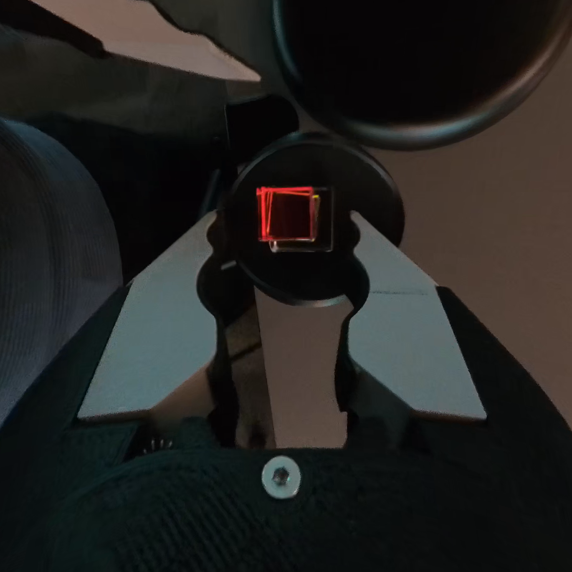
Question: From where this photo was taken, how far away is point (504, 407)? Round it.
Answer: 7 cm

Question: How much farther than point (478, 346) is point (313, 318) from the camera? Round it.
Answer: 25 cm

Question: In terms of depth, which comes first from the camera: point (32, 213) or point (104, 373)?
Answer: point (104, 373)

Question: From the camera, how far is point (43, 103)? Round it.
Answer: 124 cm

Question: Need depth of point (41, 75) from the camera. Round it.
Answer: 123 cm

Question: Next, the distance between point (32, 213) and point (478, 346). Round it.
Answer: 32 cm

